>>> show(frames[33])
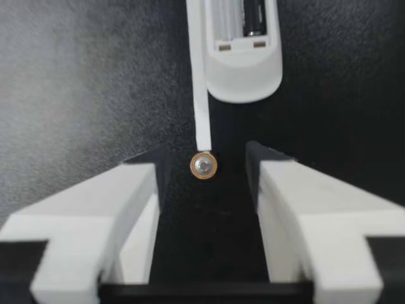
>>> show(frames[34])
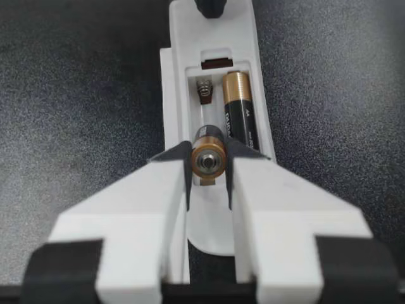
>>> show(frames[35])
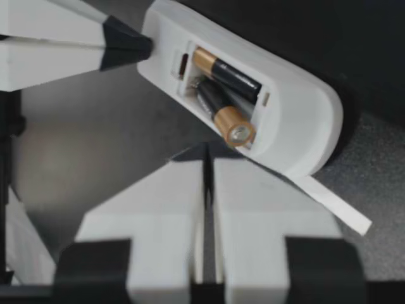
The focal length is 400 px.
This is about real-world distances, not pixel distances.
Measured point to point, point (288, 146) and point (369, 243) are 6 centimetres apart.
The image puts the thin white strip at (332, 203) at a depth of 19 centimetres.
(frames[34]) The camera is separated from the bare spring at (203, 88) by 20 centimetres.
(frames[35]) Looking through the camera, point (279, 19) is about 20 centimetres away.
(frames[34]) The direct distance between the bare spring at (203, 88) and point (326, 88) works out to 7 centimetres.
